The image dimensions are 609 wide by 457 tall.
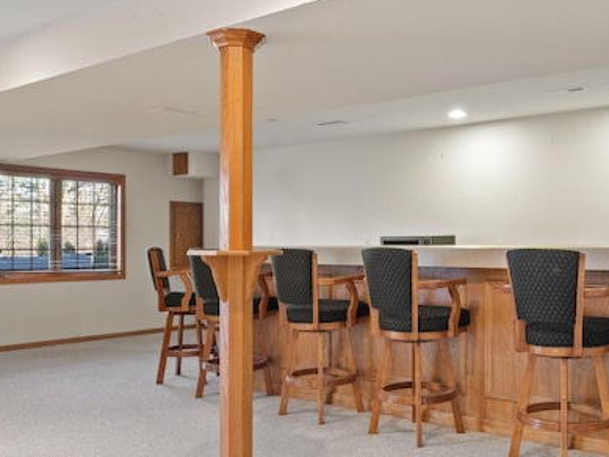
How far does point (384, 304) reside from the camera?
3.69 metres

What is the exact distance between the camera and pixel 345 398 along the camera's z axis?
14.7 feet

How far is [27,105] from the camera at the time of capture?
4.79 meters

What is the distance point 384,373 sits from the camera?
12.4 ft

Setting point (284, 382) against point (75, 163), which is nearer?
point (284, 382)

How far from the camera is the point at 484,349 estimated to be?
3.79m

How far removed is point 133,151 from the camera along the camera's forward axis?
8686 mm

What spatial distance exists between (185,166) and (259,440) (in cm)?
545

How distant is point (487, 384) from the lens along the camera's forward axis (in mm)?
3761

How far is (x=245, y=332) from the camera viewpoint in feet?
9.53

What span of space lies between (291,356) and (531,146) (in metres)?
3.35

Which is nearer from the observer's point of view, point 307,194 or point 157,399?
point 157,399

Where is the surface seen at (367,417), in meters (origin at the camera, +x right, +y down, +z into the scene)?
(0.39, 1.19, 4.17)

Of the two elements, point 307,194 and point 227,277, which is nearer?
point 227,277

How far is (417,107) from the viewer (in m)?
5.85

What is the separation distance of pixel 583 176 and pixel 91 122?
13.7ft

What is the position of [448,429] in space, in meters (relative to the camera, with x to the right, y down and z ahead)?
(0.84, 1.18, 3.84)

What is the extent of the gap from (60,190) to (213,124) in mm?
3195

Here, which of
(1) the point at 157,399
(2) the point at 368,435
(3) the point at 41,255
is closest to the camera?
(2) the point at 368,435

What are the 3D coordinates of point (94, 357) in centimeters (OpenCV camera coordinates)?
(-203, 127, 681)

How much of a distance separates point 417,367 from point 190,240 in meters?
6.09

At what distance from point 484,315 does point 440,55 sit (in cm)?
148

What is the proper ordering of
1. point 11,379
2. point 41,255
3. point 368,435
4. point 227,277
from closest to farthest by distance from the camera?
point 227,277
point 368,435
point 11,379
point 41,255
